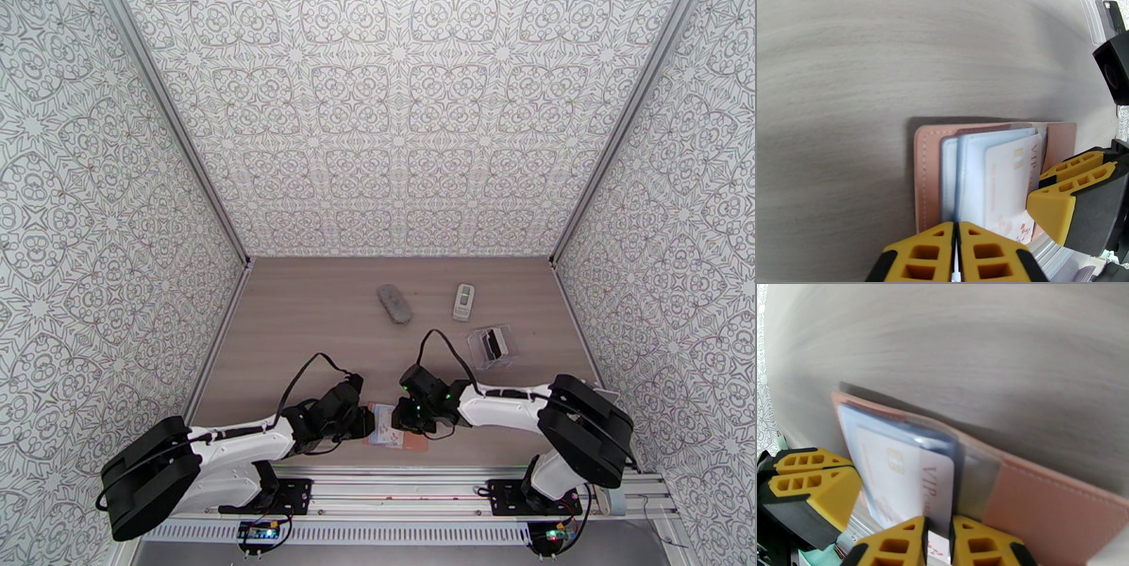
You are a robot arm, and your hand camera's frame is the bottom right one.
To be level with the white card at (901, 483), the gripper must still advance 10 mm.
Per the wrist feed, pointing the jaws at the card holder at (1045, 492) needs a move up.
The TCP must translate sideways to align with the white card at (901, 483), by 22 mm left.
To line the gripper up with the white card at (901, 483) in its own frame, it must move 20 mm up.
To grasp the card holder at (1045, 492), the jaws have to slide right.
